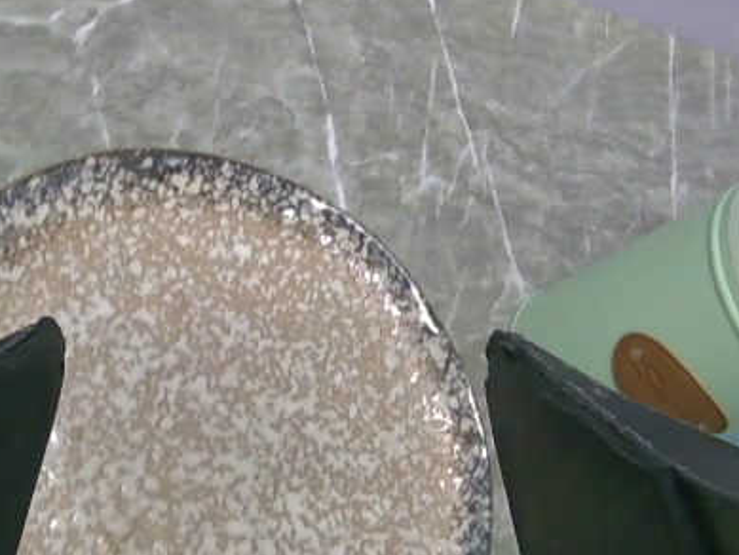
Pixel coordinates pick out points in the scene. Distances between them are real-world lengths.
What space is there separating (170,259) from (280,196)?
0.212 feet

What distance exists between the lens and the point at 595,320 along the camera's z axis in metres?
0.37

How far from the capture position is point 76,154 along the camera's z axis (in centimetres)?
34.3

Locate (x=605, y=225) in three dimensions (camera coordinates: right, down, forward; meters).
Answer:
(0.153, -0.034, 0.500)

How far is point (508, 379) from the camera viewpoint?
0.14 metres

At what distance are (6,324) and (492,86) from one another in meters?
0.34

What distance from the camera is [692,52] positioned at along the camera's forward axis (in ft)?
2.08

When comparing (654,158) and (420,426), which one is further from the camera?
(654,158)

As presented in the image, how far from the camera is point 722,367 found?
31.6 centimetres

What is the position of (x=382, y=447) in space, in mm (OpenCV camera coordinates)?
(6, 80, 353)

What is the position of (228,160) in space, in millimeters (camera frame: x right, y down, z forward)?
(-68, -57, 355)

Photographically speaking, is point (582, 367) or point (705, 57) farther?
point (705, 57)

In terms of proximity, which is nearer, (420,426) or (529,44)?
(420,426)

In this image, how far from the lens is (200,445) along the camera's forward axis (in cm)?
31.3

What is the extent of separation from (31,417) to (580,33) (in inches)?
21.04

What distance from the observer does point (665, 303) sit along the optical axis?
331 mm

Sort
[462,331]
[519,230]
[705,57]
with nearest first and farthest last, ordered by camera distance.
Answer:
[462,331], [519,230], [705,57]

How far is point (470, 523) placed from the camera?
13.75 inches

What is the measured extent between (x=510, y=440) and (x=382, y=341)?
23.9 cm

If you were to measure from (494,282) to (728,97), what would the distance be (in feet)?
1.09

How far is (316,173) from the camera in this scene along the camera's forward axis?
405 millimetres

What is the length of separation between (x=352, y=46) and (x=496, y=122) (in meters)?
0.11

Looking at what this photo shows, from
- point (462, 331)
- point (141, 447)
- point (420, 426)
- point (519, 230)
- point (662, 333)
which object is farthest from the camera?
point (519, 230)
